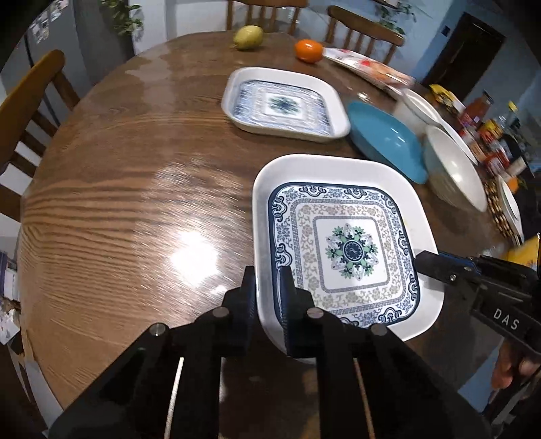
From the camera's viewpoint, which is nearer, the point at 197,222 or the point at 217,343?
the point at 217,343

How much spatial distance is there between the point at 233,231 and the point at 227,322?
101 mm

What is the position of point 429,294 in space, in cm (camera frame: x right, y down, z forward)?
(13.4, 6.3, 13.0)

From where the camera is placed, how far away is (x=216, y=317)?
7.3cm

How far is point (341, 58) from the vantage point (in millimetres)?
345

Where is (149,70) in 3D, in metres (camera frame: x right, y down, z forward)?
(-0.230, -0.284, 0.263)

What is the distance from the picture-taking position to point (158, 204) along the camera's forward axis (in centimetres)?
16.5

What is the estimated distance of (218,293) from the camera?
5.72 inches

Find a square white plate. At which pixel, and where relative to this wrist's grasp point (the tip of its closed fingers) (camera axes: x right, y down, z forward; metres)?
(348, 250), offset (0.058, -0.013, 0.016)

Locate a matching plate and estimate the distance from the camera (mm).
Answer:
(284, 105), 247 mm

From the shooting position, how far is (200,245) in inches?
6.22

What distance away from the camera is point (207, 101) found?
233mm

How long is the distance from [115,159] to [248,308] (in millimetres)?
218

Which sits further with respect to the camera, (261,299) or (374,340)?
(261,299)

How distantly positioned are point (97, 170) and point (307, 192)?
228mm

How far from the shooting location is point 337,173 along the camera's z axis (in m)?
0.169

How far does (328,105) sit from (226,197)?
0.211 m

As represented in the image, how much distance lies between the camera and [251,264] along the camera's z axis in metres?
0.159
